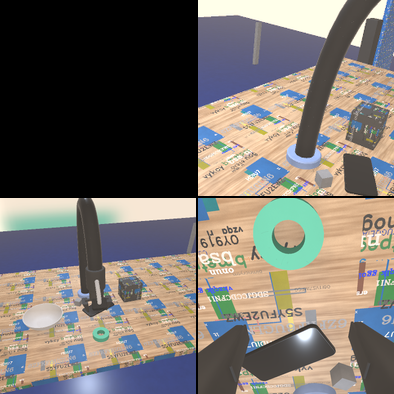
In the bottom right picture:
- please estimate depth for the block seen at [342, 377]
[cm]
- Somewhere near 28.0 centimetres.
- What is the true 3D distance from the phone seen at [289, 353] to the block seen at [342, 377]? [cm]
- I get 9.5 centimetres.
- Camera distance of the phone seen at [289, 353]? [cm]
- 27.7 centimetres or so.
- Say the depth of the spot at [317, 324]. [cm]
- Its depth is about 25.4 centimetres.
